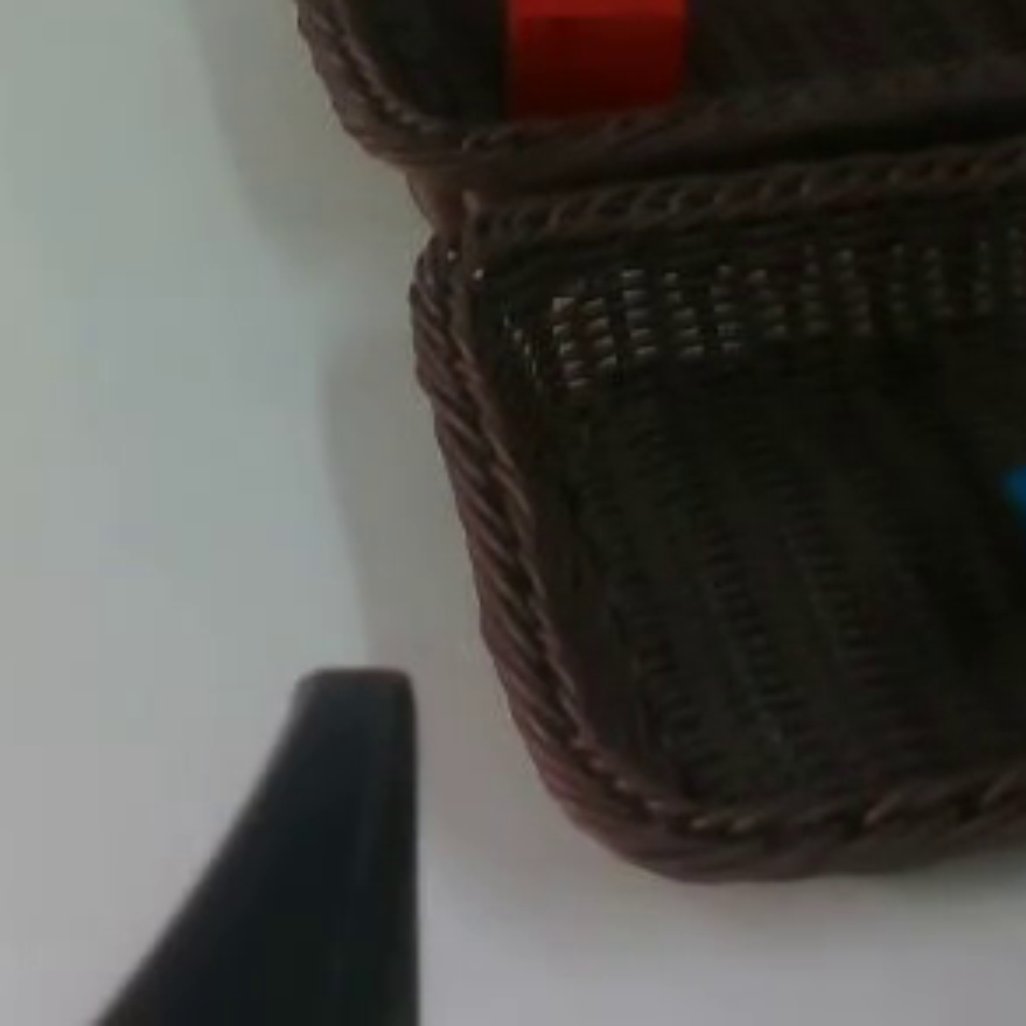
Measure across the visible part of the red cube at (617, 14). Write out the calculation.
True size ≈ 4.9 cm
Edge pixels: (509, 14), (684, 14)
Apparent size = 684 - 509 = 175 px
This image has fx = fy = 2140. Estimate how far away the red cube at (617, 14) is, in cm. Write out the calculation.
Depth = focal length × true size / apparent size = 2140 × 4.9 / 175 = 59.9 cm
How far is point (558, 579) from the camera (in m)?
0.47
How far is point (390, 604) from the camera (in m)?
0.54
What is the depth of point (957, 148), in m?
0.57
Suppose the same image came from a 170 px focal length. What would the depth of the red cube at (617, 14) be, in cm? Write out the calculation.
Depth = focal length × true size / apparent size = 170 × 4.9 / 175 = 4.8 cm
